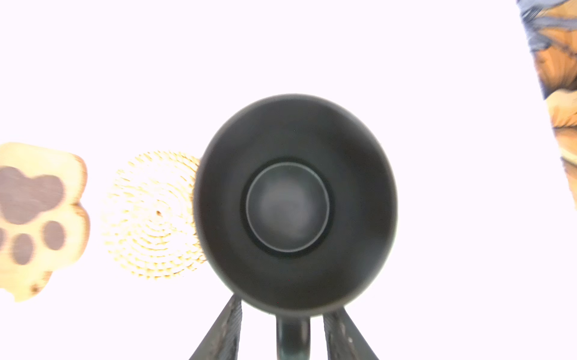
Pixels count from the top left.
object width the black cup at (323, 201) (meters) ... 0.078
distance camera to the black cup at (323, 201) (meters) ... 0.164
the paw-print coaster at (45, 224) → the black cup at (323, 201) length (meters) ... 0.235
